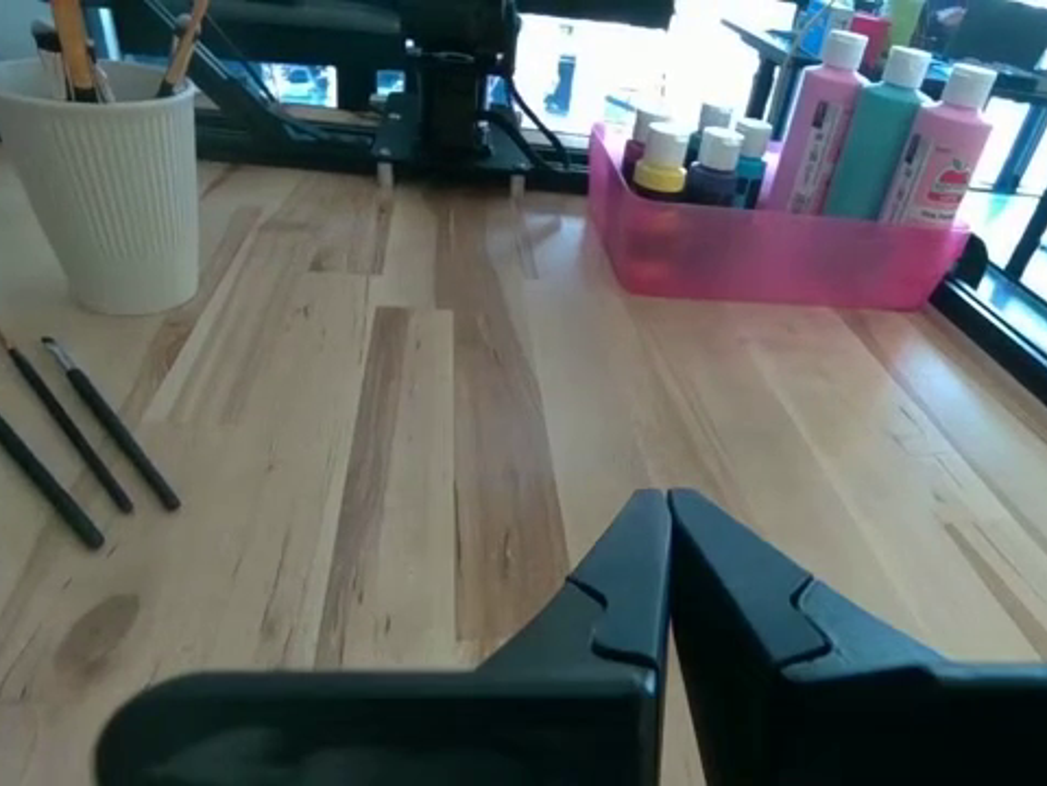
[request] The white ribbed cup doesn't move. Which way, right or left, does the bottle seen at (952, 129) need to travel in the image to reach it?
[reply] left
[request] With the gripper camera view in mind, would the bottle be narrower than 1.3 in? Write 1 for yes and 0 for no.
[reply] 0
